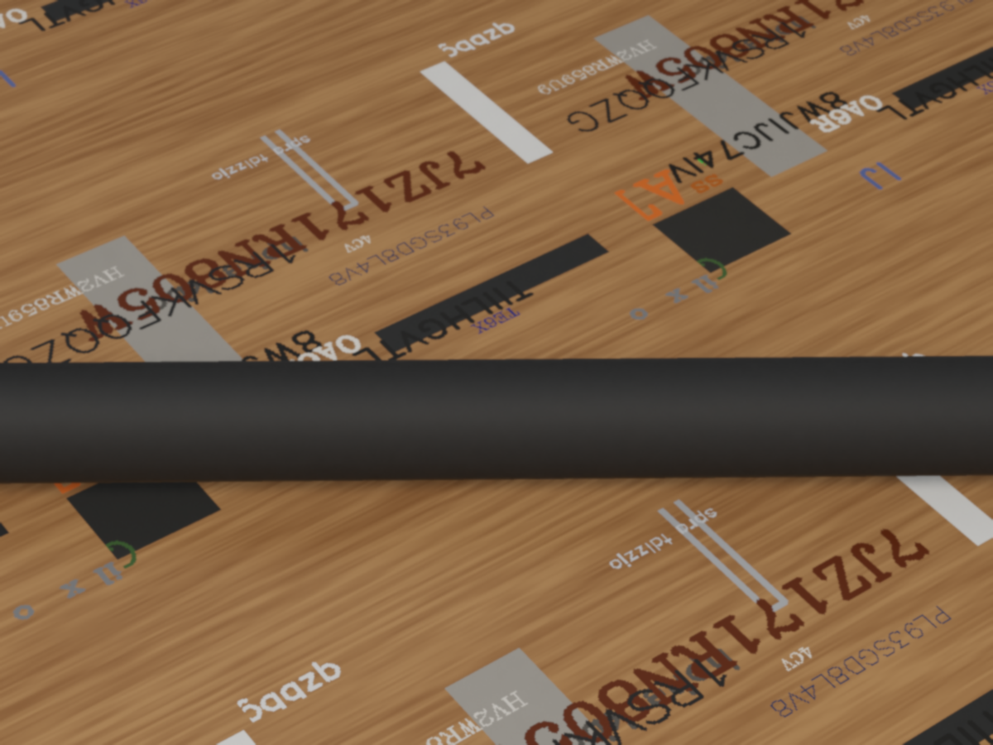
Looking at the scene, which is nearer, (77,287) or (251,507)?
(251,507)

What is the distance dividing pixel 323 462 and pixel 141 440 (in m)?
0.037

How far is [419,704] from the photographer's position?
48.7 cm

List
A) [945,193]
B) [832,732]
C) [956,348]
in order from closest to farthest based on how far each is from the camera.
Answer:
[832,732] < [956,348] < [945,193]

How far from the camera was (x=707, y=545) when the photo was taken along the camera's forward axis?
51.9 cm

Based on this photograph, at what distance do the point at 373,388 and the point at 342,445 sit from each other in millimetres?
13

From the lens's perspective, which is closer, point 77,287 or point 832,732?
point 832,732

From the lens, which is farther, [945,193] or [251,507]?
[945,193]

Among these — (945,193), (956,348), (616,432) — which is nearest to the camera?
(616,432)

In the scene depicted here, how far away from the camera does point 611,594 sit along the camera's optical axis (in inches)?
20.01

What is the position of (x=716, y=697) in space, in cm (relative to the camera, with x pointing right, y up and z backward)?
(4.2, -6.2, -48.9)

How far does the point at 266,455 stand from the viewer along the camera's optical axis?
1.690 feet

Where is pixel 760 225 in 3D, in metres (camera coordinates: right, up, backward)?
(0.062, 0.034, -0.594)

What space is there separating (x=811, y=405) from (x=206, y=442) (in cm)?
12.3

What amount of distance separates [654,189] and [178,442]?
14.8cm

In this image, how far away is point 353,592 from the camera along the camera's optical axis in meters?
0.508

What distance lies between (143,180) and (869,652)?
0.215 metres

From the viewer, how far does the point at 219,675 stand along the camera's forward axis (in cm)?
49.2

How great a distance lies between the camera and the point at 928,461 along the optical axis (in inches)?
20.46

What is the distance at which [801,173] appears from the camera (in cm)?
60.9

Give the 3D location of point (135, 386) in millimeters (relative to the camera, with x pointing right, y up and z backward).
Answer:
(-73, -3, -515)

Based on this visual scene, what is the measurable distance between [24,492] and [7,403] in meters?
0.024

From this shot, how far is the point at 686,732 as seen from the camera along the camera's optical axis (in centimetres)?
48.2
